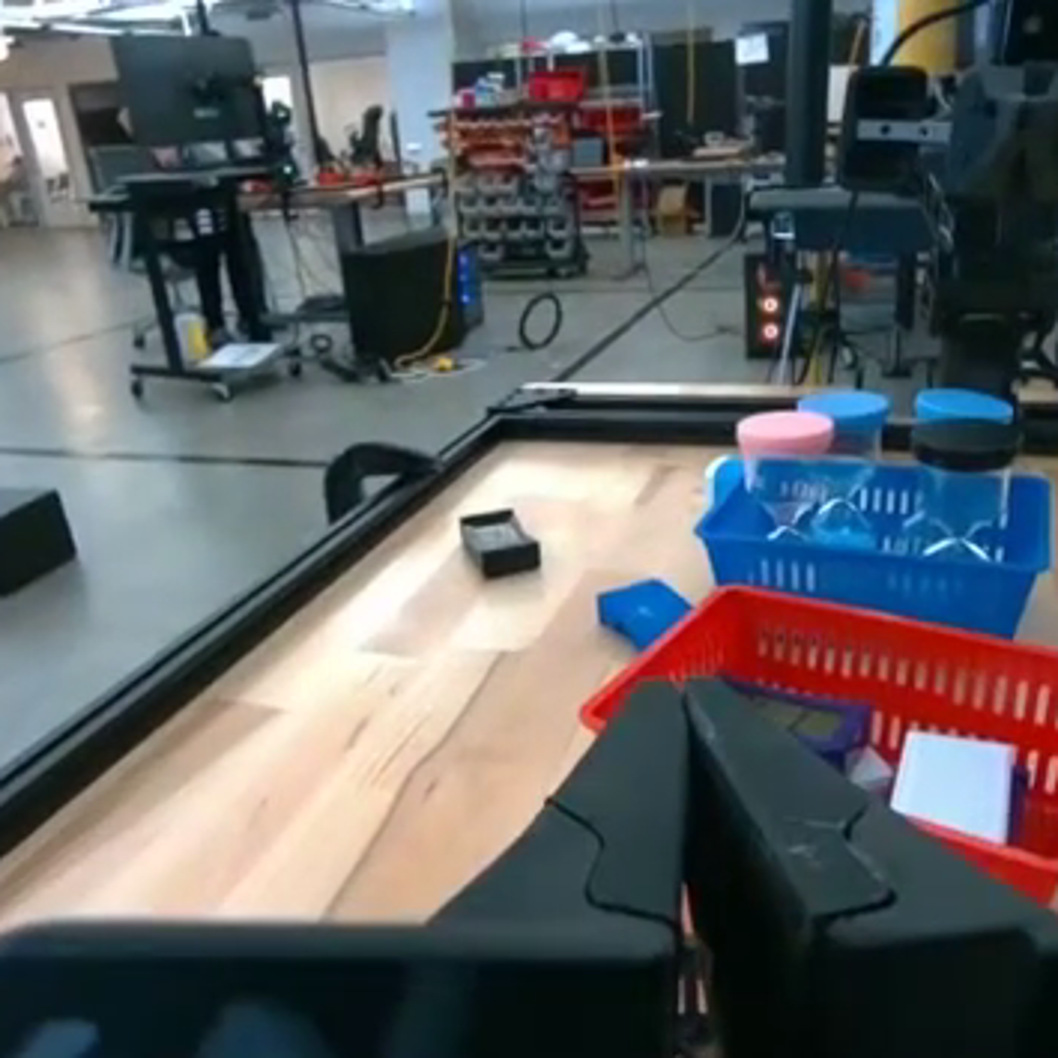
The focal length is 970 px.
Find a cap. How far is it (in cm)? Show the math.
Position in the image: (972, 446)
Opposite edges: (913, 445), (1020, 445)
Apparent span = 1020 − 913 = 107 px
Physical span ≈ 4.3 cm
Distance = focal length × physical span ÷ apparent span = 970 × 4.3 ÷ 107 = 39.0 cm
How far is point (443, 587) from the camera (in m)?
0.544
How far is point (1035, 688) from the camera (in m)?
0.335
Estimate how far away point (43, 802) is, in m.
0.372
